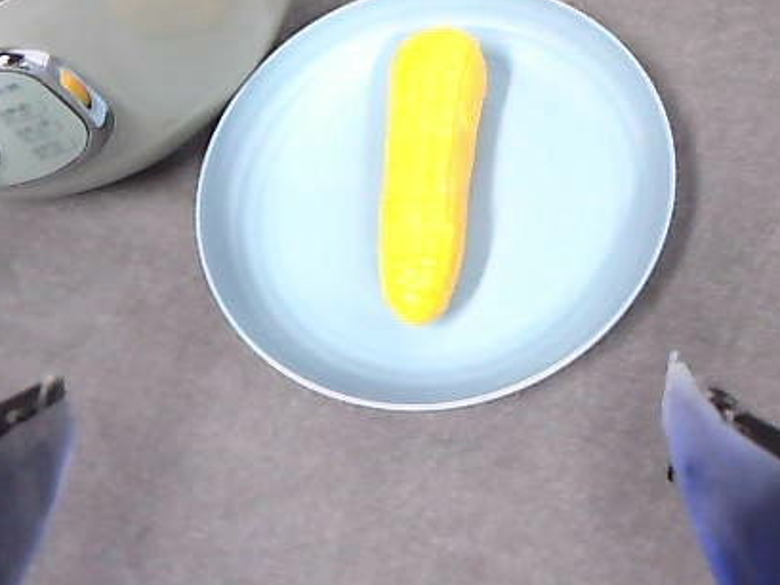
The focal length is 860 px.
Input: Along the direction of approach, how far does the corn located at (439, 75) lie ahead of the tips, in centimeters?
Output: 24.2cm
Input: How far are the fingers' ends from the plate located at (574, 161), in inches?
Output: 10.0in
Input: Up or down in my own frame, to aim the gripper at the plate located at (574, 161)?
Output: down
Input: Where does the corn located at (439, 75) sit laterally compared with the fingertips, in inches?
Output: right: 1.1in
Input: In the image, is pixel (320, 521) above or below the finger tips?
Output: below
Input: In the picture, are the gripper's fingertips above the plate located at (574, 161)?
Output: no
